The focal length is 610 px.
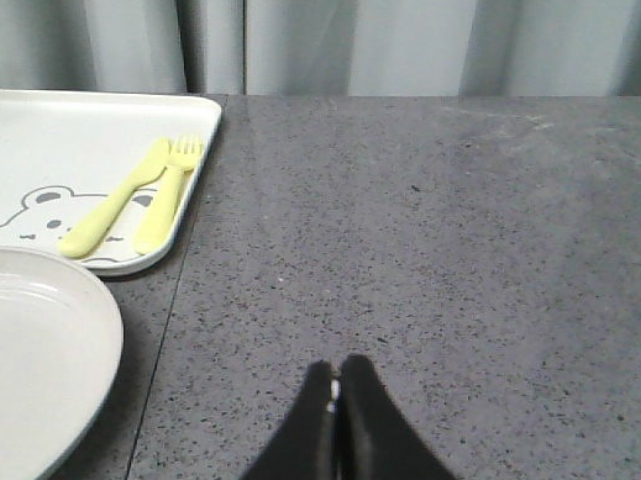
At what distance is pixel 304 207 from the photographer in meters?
0.46

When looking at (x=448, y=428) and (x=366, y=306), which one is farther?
(x=366, y=306)

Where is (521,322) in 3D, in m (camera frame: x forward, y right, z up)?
(0.362, 0.120, -0.049)

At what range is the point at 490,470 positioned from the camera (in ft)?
0.92

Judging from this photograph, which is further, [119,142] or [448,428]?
[119,142]

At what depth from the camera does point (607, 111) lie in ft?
2.05

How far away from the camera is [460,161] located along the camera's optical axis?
0.53m

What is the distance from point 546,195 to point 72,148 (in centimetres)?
39.5

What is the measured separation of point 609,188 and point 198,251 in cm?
33.4

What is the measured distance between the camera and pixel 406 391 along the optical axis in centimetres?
31.7

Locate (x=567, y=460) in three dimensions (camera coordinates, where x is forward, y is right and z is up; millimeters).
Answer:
(285, 116, -104)

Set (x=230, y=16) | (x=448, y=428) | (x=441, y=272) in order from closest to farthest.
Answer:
(x=448, y=428)
(x=441, y=272)
(x=230, y=16)

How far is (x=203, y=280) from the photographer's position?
38.9 centimetres

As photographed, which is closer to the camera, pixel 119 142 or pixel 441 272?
pixel 441 272

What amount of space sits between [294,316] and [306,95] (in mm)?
369

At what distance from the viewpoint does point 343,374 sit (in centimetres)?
10.5

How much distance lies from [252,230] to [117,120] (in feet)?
0.72

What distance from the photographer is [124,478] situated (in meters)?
0.28

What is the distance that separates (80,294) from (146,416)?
0.09 meters

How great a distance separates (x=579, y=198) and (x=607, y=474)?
0.848ft

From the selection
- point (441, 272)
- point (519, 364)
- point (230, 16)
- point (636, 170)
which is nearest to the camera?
point (519, 364)

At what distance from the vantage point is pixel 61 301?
35.6 centimetres

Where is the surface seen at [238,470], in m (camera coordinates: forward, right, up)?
(0.279, -0.037, -0.105)
